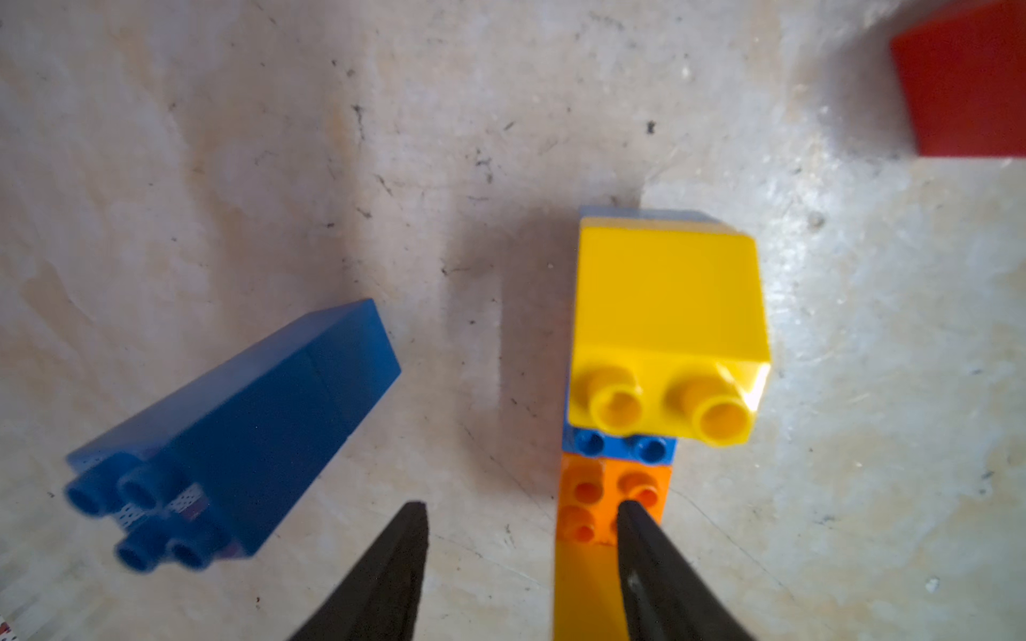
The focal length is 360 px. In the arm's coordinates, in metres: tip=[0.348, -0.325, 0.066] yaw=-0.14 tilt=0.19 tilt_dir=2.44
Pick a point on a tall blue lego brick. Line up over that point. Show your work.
Tall blue lego brick: at (650, 450)
Going straight down, the gripper lands at: (539, 400)
Gap right in the image ≈ 0.033 m
Gap up in the image ≈ 0.018 m, ignoring height (the point only appears below the landing spot because of the viewpoint)
Image right, in the arm's axes = (cos(yaw), sin(yaw)) = (cos(-0.14), sin(-0.14)) = (0.990, -0.140)
Image up, in the arm's axes = (-sin(yaw), cos(yaw)) = (0.140, 0.990)
Move = gap right × image right + gap up × image up = 0.033 × (0.990, -0.140) + 0.018 × (0.140, 0.990) = (0.035, 0.013) m
Target = tip + move = (0.348, -0.325) + (0.035, 0.013) = (0.383, -0.312) m
Length of the move = √(0.035² + 0.013²) = 0.037 m
Lined up to begin with (within 0.02 m)? 0.037 ≥ 0.02, so no
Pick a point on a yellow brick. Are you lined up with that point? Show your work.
Yellow brick: at (671, 345)
Going straight down, the gripper lands at: (539, 400)
Gap right in the image ≈ 0.027 m
Gap up in the image ≈ 0.056 m
Image right, in the arm's axes = (cos(yaw), sin(yaw)) = (cos(-0.14), sin(-0.14)) = (0.990, -0.140)
Image up, in the arm's axes = (-sin(yaw), cos(yaw)) = (0.140, 0.990)
Move = gap right × image right + gap up × image up = 0.027 × (0.990, -0.140) + 0.056 × (0.140, 0.990) = (0.035, 0.052) m
Target = tip + move = (0.348, -0.325) + (0.035, 0.052) = (0.383, -0.273) m
Length of the move = √(0.035² + 0.052²) = 0.063 m
Lined up (within 0.02 m)? 0.063 ≥ 0.02, so no
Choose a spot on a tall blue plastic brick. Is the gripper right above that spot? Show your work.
Tall blue plastic brick: at (201, 473)
Going straight down, the gripper lands at: (539, 400)
Gap right in the image ≈ -0.062 m
Gap up in the image ≈ 0.029 m, ignoring height (the point only appears below the landing spot because of the viewpoint)
Image right, in the arm's axes = (cos(yaw), sin(yaw)) = (cos(-0.14), sin(-0.14)) = (0.990, -0.140)
Image up, in the arm's axes = (-sin(yaw), cos(yaw)) = (0.140, 0.990)
Move = gap right × image right + gap up × image up = -0.062 × (0.990, -0.140) + 0.029 × (0.140, 0.990) = (-0.057, 0.037) m
Target = tip + move = (0.348, -0.325) + (-0.057, 0.037) = (0.291, -0.288) m
Length of the move = √((-0.057)² + 0.037²) = 0.068 m
Lined up (within 0.02 m)? 0.068 ≥ 0.02, so no
